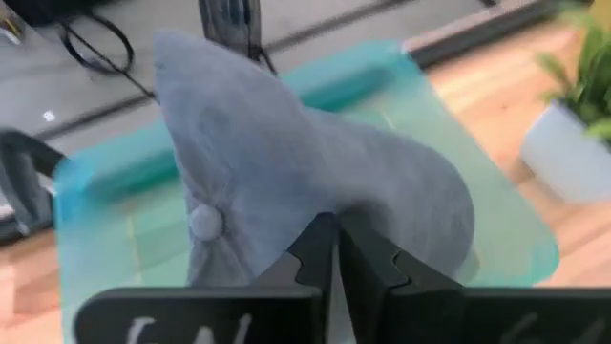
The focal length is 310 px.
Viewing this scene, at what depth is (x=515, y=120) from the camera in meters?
0.27

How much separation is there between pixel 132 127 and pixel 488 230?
1504 mm

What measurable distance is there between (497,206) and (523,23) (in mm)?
199

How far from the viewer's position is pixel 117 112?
1433mm

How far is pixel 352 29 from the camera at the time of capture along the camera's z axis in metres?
1.55

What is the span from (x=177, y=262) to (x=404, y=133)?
0.21 meters

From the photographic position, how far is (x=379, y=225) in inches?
4.53

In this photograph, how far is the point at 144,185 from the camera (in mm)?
249

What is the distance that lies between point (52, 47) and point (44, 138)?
61.5cm

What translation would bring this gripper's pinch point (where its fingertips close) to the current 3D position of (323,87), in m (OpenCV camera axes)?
(0.002, -0.089, 0.135)

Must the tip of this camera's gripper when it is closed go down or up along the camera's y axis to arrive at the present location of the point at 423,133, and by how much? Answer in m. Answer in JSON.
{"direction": "up", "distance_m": 0.056}

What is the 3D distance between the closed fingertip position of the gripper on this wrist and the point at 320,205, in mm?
10

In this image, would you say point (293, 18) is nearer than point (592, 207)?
No

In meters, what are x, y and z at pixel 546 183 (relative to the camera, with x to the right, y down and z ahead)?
(0.187, 0.007, 0.239)

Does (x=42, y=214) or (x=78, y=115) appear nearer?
(x=42, y=214)

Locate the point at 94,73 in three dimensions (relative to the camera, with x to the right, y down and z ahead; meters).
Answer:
(-1.085, -0.521, 1.555)

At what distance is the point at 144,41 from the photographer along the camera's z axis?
5.451 feet

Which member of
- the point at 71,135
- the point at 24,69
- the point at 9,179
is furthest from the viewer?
the point at 24,69

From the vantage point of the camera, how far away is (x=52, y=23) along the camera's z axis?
1.69 m

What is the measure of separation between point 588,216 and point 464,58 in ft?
0.57

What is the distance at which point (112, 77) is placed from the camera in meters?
1.53

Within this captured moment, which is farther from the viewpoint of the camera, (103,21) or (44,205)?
(103,21)

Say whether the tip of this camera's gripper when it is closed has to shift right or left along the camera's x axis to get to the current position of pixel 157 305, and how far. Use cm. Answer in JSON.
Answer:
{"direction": "left", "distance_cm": 2.7}

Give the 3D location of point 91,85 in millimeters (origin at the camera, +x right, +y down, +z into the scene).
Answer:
(-1077, -446, 1518)

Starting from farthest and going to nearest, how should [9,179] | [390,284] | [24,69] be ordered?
1. [24,69]
2. [9,179]
3. [390,284]

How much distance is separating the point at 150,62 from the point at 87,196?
1633mm

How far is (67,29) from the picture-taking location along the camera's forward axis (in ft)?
4.46
